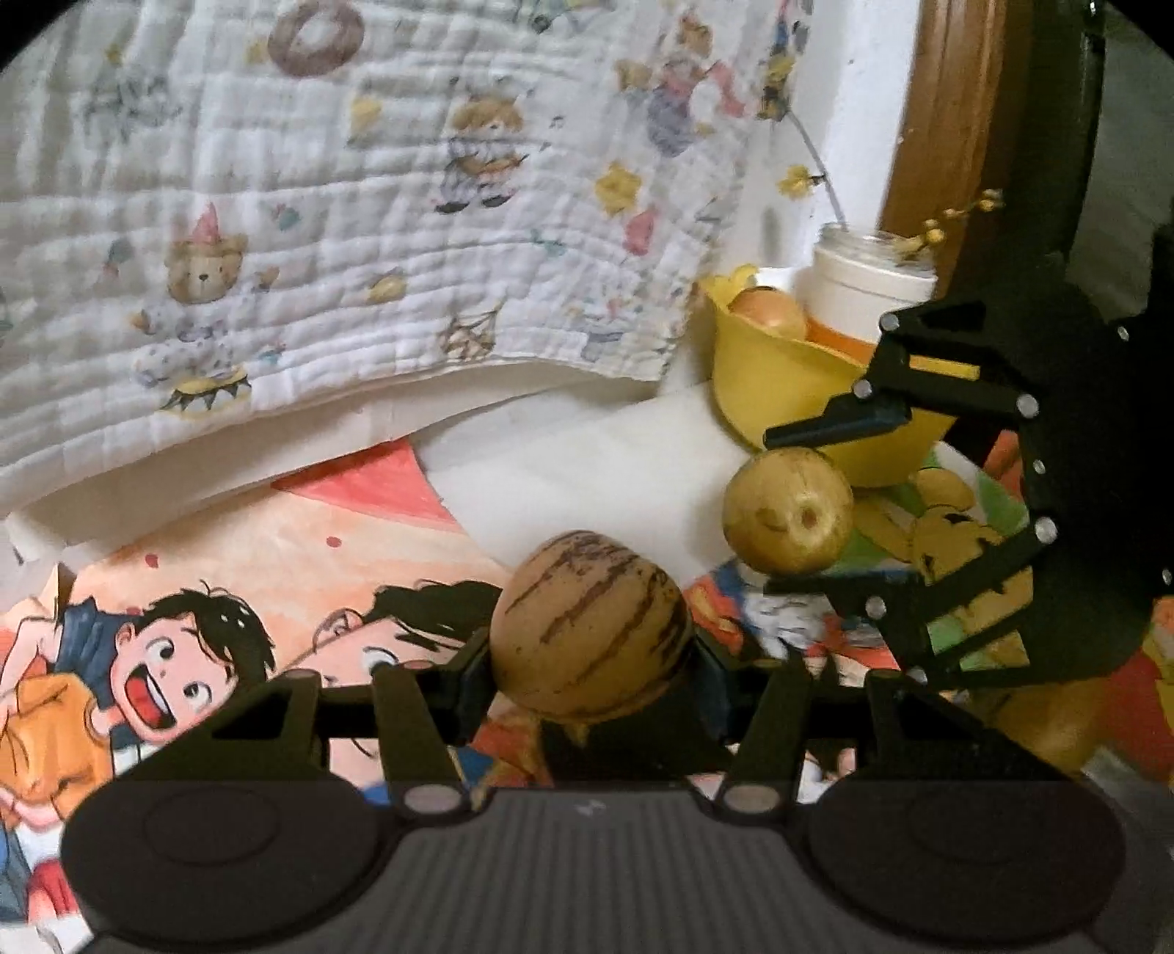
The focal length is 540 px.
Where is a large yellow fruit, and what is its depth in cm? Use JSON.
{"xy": [588, 630], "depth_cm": 12.7}
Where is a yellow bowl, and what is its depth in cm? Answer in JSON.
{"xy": [768, 379], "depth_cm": 30.5}
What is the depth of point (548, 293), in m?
0.25
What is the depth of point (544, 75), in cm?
18.2
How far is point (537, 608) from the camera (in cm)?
13.2
